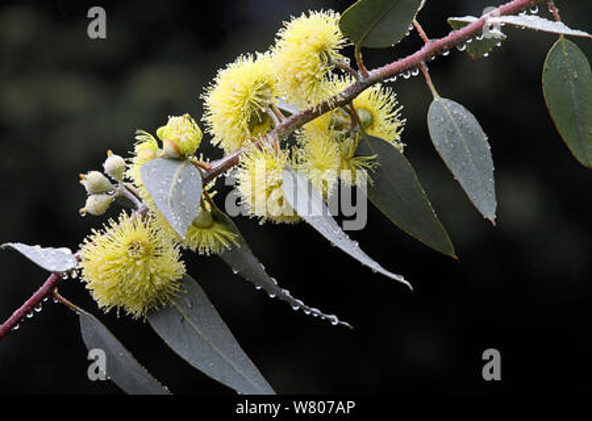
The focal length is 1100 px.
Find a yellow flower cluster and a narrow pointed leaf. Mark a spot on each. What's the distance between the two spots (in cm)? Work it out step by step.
Yellow flower cluster: pixel (233, 126), depth: about 42.9 cm
Narrow pointed leaf: pixel (259, 272), depth: about 41.6 cm
Offset across the image: about 5.7 cm
Depth offset = 42.9 - 41.6 = 1.3 cm
Total distance = sqrt(offset across the image^2 + depth offset^2) = sqrt(5.7^2 + 1.3^2) = 5.8 cm
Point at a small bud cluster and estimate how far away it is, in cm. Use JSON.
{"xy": [101, 184], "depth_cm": 41.5}
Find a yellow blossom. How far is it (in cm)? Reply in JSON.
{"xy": [130, 266], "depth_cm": 41.3}
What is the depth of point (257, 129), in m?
0.434
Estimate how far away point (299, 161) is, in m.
0.411
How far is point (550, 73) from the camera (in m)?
0.438
